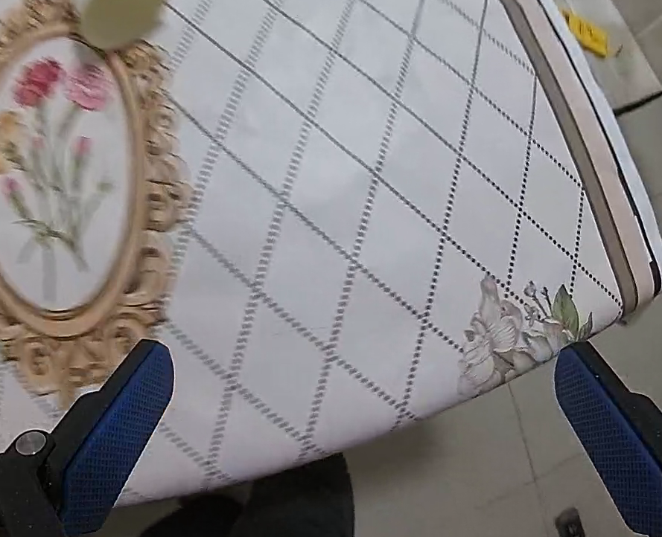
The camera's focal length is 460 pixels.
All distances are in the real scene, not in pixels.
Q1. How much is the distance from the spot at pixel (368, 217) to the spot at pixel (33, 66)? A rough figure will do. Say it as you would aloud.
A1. three hundred five millimetres

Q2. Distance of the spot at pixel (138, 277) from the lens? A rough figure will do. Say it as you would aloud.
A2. two hundred ninety-three millimetres

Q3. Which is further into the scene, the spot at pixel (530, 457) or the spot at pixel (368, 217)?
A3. the spot at pixel (530, 457)

